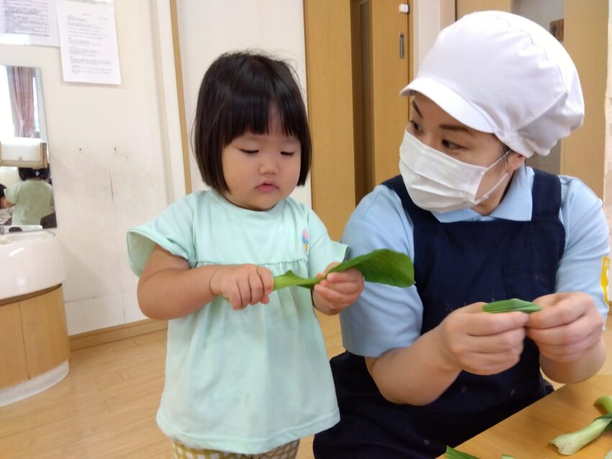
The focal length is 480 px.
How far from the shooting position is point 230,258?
817mm

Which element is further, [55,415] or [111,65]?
[111,65]

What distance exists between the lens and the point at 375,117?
3.42 m

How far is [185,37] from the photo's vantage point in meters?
2.56

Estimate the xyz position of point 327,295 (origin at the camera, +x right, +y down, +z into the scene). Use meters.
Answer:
(0.03, 0.10, 0.69)

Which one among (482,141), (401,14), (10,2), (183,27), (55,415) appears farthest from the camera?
(401,14)

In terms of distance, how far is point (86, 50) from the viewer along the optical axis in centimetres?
229

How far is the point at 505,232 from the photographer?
0.80m

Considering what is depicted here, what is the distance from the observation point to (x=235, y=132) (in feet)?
2.63

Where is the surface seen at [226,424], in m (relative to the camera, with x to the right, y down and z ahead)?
(-0.13, 0.32, 0.79)

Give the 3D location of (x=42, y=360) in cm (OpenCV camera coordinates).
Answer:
(-107, 53, 194)

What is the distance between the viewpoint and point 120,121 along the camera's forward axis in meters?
2.42

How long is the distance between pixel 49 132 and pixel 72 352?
42.3 inches

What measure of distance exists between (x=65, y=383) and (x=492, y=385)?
1.86 m

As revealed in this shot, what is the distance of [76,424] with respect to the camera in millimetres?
1687

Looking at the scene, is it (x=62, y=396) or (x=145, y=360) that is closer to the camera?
(x=62, y=396)

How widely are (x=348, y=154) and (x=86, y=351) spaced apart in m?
1.98

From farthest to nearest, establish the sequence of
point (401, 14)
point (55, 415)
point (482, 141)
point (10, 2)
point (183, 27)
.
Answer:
point (401, 14), point (183, 27), point (10, 2), point (55, 415), point (482, 141)

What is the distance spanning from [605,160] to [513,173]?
206 cm

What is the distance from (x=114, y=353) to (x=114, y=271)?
1.38 feet

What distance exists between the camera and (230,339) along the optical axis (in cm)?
80

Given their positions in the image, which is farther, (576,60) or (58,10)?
(576,60)

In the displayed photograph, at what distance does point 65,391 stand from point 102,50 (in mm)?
1581
